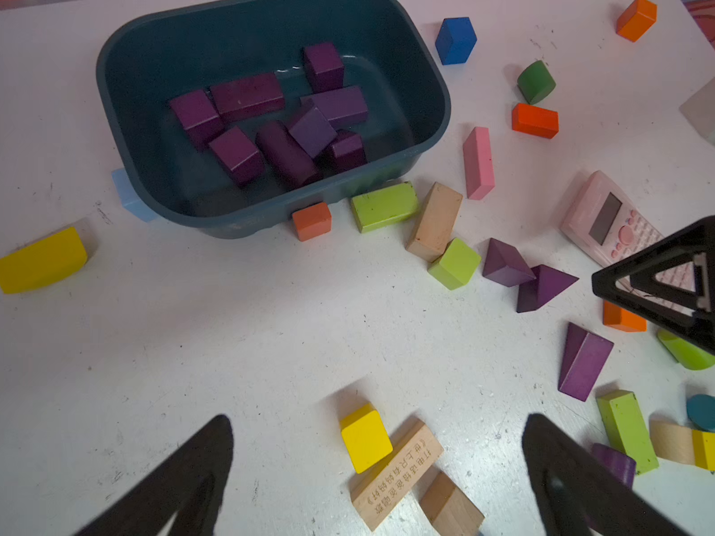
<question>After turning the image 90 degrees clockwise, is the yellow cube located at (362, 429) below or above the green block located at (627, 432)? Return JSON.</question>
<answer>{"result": "above"}</answer>
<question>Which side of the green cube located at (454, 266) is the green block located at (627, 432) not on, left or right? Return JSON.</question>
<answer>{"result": "left"}</answer>
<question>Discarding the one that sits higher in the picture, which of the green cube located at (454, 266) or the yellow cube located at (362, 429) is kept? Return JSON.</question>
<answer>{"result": "the yellow cube"}</answer>
